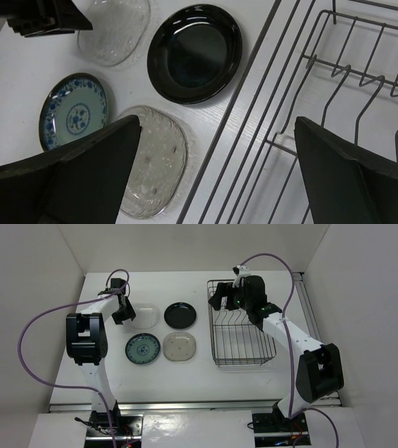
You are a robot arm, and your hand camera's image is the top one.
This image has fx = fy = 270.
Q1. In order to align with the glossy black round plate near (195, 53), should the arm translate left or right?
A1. left

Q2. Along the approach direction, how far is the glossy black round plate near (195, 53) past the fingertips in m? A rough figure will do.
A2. approx. 0.21 metres

